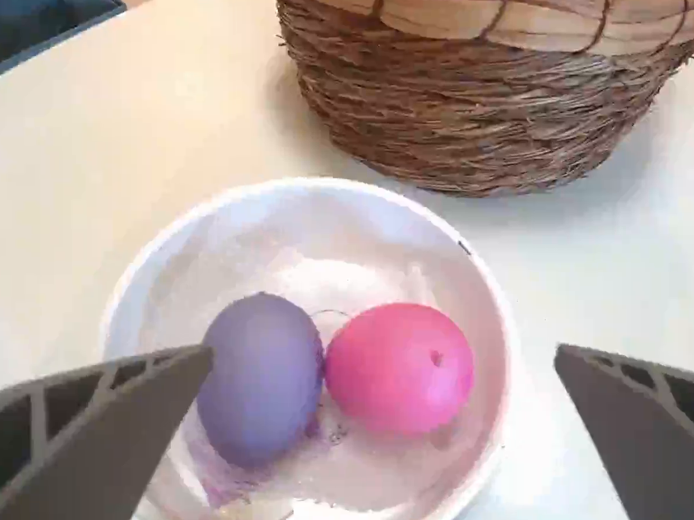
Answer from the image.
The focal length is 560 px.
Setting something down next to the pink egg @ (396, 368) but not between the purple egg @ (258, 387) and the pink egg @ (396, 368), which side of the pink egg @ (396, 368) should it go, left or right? Right
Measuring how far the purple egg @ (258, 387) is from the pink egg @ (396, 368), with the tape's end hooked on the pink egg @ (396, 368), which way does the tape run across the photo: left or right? Left
